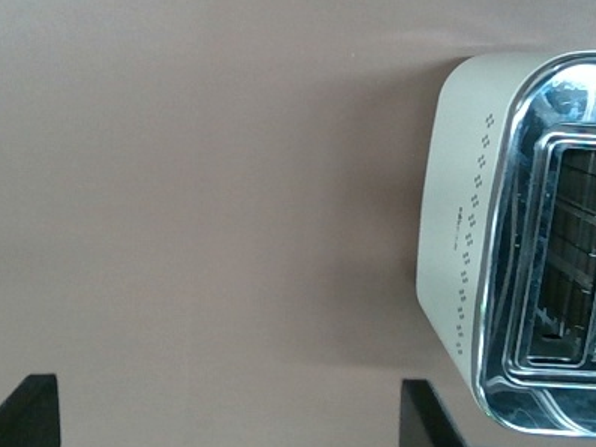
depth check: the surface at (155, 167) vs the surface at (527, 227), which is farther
the surface at (155, 167)
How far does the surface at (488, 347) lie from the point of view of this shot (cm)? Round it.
about 38 centimetres
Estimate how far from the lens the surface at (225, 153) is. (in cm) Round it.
about 51 centimetres
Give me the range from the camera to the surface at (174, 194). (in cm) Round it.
about 52 centimetres
